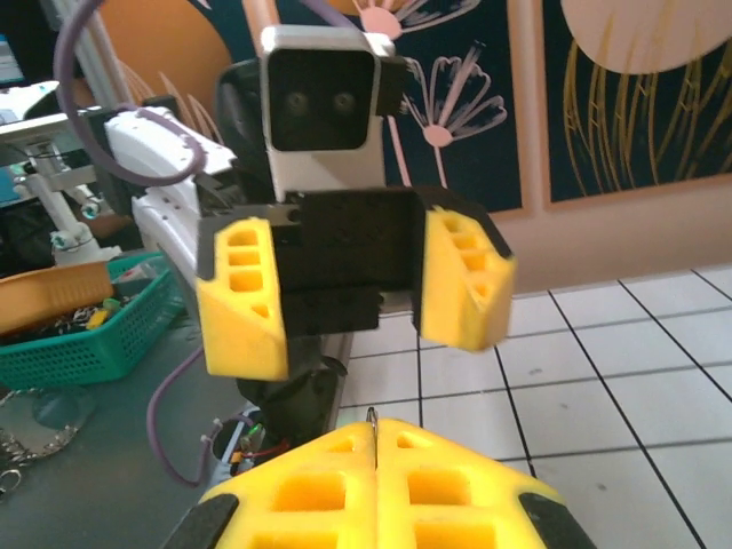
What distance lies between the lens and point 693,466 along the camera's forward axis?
0.379m

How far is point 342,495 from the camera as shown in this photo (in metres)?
0.069

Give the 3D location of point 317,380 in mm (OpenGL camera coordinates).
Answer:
(-58, -121, -540)

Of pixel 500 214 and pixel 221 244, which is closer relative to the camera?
pixel 221 244

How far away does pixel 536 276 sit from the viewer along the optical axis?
74.2cm

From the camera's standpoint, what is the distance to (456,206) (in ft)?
0.624

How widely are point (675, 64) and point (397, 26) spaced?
381mm

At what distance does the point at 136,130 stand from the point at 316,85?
31.7cm

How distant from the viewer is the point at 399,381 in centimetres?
56.3

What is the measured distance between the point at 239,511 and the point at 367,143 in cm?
16.1

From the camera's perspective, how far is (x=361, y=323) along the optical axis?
0.713 feet

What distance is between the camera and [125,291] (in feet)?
2.735

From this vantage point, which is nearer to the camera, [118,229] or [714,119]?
[714,119]

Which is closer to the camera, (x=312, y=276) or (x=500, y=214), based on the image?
(x=312, y=276)

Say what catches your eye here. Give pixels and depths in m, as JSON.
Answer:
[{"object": "orange bowl", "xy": [52, 292], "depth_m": 0.681}]

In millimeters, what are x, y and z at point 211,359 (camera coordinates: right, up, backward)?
(-49, -26, -144)

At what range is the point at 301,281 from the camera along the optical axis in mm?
206
